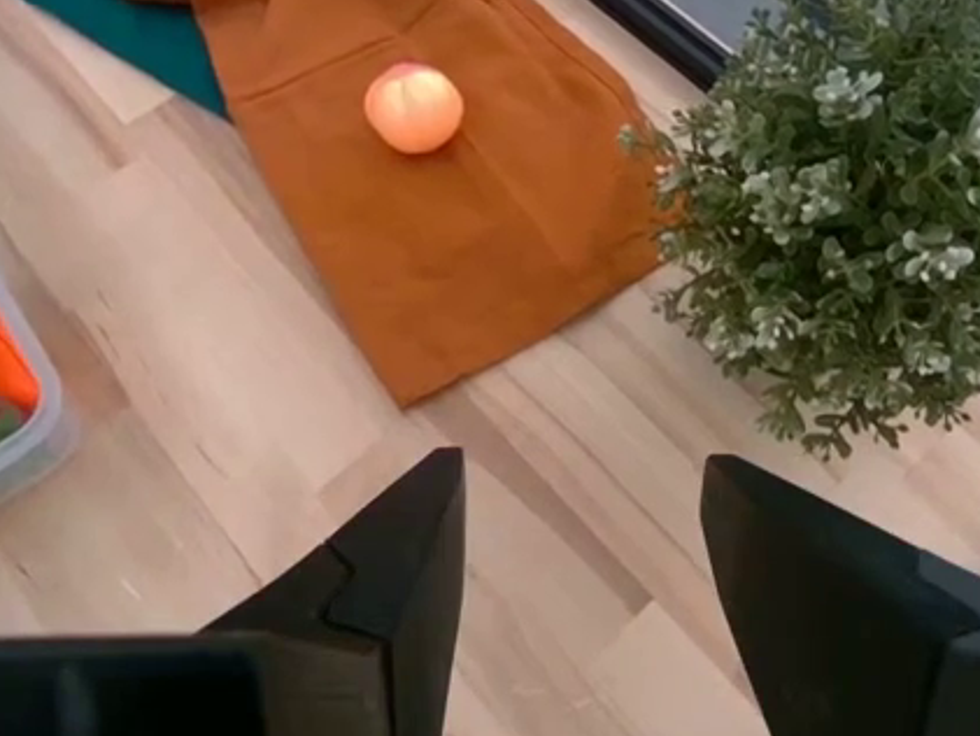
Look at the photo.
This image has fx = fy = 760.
Poking the bushy potted plant so it moves away from the image's vertical centre line: left or right side? left
After a vertical flip of this frame, where would the bushy potted plant appear: left or right? right
